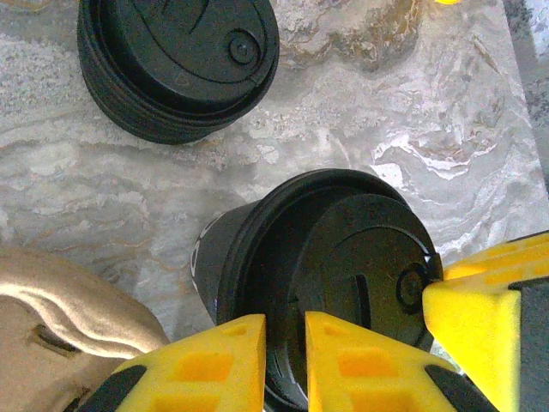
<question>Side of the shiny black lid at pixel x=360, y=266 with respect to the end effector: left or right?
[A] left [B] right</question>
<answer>B</answer>
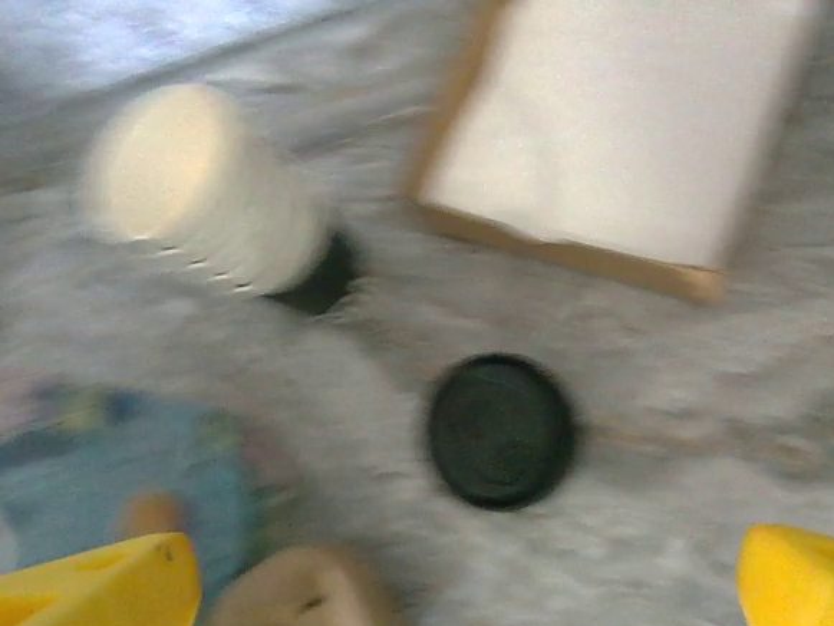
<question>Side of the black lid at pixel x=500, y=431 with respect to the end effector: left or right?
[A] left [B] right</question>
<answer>B</answer>
